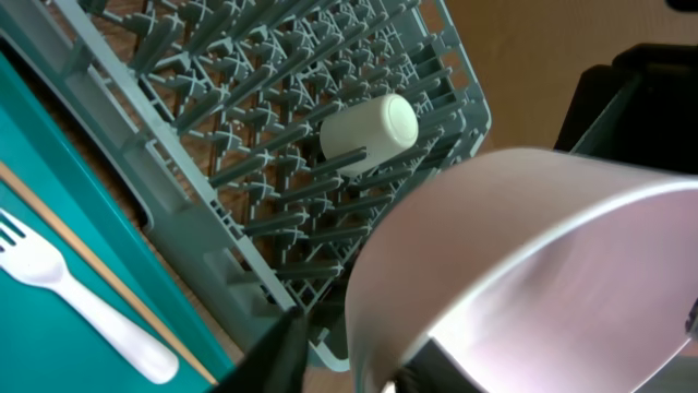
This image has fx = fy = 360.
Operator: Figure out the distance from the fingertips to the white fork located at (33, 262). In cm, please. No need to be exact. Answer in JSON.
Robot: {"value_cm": 23}
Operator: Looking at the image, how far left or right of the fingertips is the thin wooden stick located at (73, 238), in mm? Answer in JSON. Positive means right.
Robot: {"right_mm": -186}
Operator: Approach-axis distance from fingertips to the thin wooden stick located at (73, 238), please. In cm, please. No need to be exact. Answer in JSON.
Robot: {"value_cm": 13}
